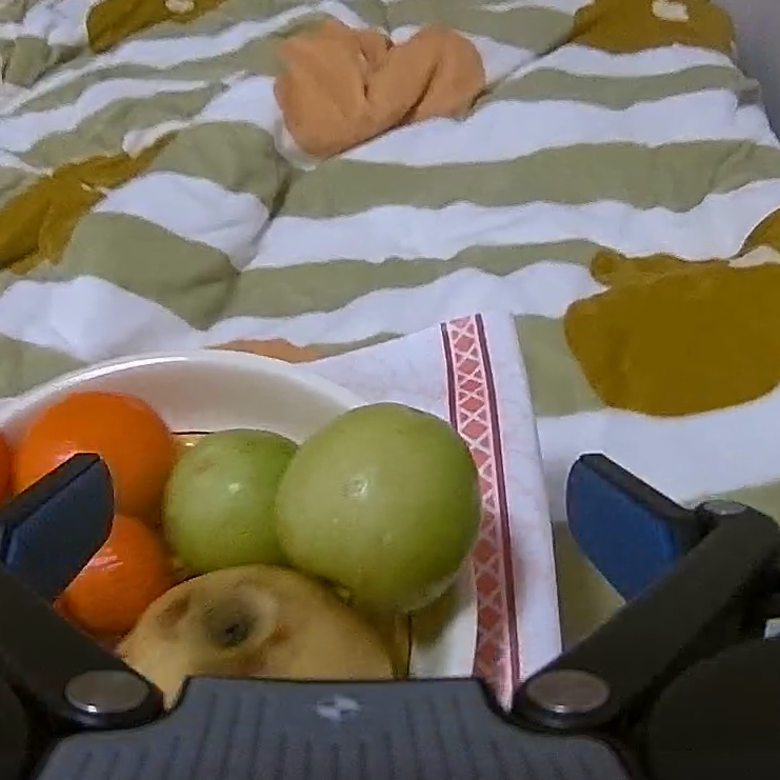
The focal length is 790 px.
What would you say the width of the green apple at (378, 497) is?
Maybe 0.053 m.
